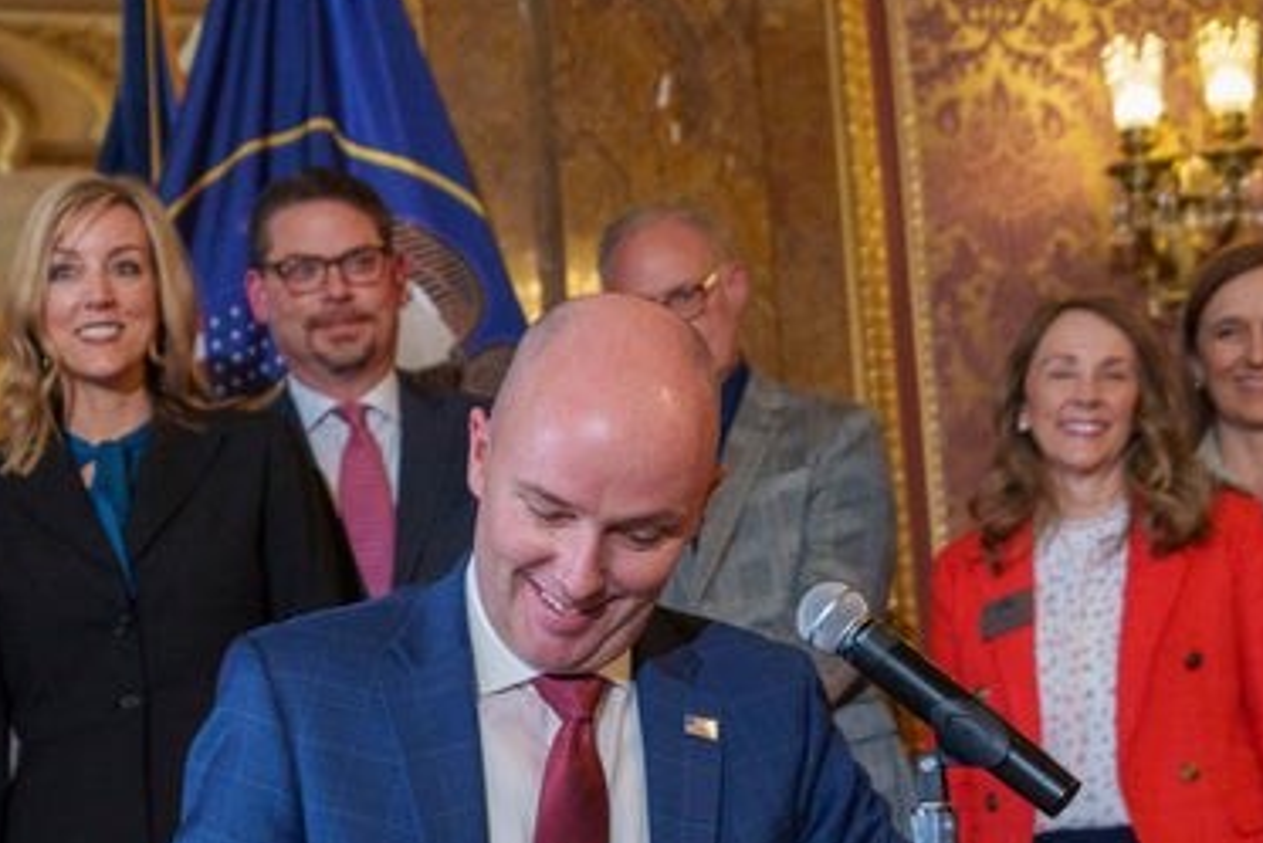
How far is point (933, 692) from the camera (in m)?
2.316
